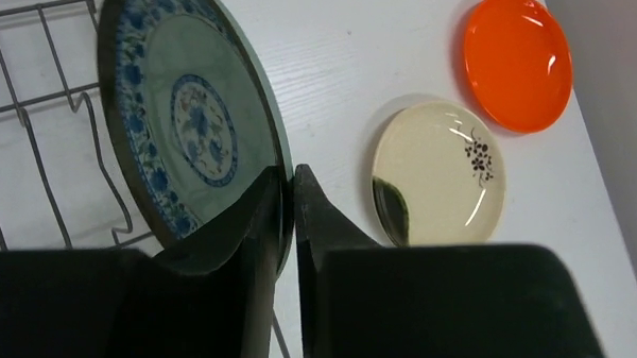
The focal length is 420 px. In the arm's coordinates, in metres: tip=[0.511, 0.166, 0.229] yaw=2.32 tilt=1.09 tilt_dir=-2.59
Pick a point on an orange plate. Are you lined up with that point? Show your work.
Orange plate: pixel (516, 50)
Where the gripper would land if lowered vertically: (287, 174)
Error right in the picture ~ 0.317 m
Error up in the picture ~ 0.144 m
Picture right, in the arm's axes = (cos(yaw), sin(yaw)) = (cos(2.32), sin(2.32)) = (-0.681, 0.732)
Picture up, in the arm's axes = (-sin(yaw), cos(yaw)) = (-0.732, -0.681)
Move = error right * picture right + error up * picture up = 0.317 * (-0.681, 0.732) + 0.144 * (-0.732, -0.681) = (-0.321, 0.134) m
Target = tip + move = (0.511, 0.166) + (-0.321, 0.134) = (0.190, 0.300) m
Distance to move = sqrt((-0.321)**2 + 0.134**2) = 0.348 m
Lined up (within 0.02 m)? 0.348 >= 0.02, so no
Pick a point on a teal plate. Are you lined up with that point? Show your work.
Teal plate: pixel (192, 116)
Where the gripper would land if lowered vertically: (287, 174)
Error right in the picture ~ -0.030 m
Error up in the picture ~ 0.028 m
Picture right, in the arm's axes = (cos(yaw), sin(yaw)) = (cos(2.32), sin(2.32)) = (-0.681, 0.732)
Picture up, in the arm's axes = (-sin(yaw), cos(yaw)) = (-0.732, -0.681)
Move = error right * picture right + error up * picture up = -0.030 * (-0.681, 0.732) + 0.028 * (-0.732, -0.681) = (0.000, -0.041) m
Target = tip + move = (0.511, 0.166) + (0.000, -0.041) = (0.511, 0.125) m
Distance to move = sqrt(0.000**2 + (-0.041)**2) = 0.041 m
Lined up (within 0.02 m)? 0.041 >= 0.02, so no
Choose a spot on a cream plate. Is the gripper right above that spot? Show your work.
Cream plate: pixel (438, 164)
Where the gripper would land if lowered vertically: (287, 174)
Error right in the picture ~ 0.212 m
Error up in the picture ~ 0.021 m
Picture right, in the arm's axes = (cos(yaw), sin(yaw)) = (cos(2.32), sin(2.32)) = (-0.681, 0.732)
Picture up, in the arm's axes = (-sin(yaw), cos(yaw)) = (-0.732, -0.681)
Move = error right * picture right + error up * picture up = 0.212 * (-0.681, 0.732) + 0.021 * (-0.732, -0.681) = (-0.160, 0.141) m
Target = tip + move = (0.511, 0.166) + (-0.160, 0.141) = (0.351, 0.307) m
Distance to move = sqrt((-0.160)**2 + 0.141**2) = 0.213 m
Lined up (within 0.02 m)? 0.213 >= 0.02, so no
